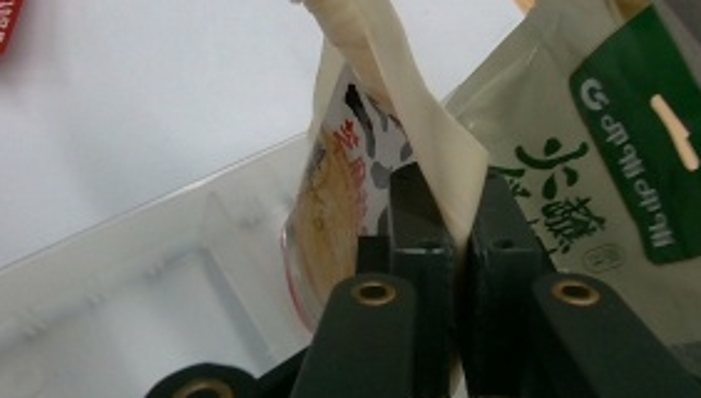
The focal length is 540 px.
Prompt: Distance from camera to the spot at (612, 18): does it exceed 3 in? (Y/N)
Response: Y.

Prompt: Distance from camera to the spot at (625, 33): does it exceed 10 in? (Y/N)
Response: N.

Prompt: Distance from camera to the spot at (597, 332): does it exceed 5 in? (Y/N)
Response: N.

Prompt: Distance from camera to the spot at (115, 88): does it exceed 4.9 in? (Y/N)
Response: Y.

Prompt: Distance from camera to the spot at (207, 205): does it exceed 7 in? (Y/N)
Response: Y.

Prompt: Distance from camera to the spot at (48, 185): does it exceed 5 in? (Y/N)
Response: Y.

